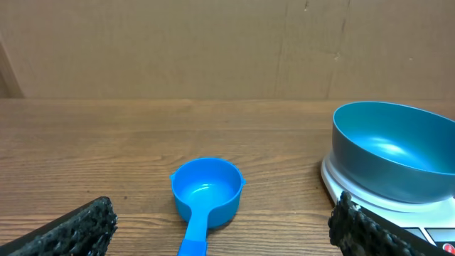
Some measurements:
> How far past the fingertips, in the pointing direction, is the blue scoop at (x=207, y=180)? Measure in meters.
around 0.190 m
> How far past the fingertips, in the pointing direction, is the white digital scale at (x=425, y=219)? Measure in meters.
around 0.124 m
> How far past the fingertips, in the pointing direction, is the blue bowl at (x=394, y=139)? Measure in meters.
around 0.244 m
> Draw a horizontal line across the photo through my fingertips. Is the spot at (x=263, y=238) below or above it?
below
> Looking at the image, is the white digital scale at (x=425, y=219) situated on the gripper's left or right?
right
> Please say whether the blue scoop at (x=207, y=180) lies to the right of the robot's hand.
no
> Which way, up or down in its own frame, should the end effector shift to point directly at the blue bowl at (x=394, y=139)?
down
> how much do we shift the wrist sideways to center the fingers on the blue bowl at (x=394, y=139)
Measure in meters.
0.259 m to the right
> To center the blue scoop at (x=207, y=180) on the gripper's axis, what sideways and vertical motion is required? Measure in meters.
0.029 m to the left, 0.137 m down
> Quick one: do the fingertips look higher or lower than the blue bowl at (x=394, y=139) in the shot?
lower
